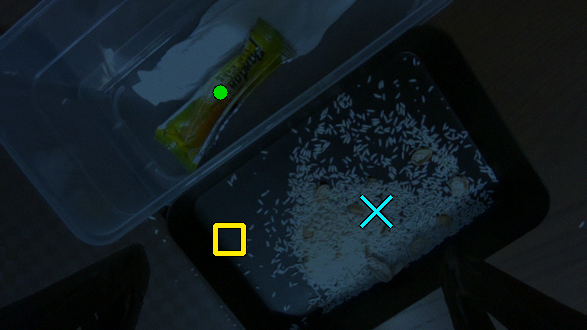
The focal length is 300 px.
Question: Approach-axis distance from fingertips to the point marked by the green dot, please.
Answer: approx. 17.0 cm

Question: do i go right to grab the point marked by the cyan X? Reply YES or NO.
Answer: YES

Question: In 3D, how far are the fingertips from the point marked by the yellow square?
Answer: approx. 20.3 cm

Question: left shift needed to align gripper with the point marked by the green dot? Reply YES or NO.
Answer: YES

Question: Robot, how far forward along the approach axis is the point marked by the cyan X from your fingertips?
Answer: approx. 16.2 cm

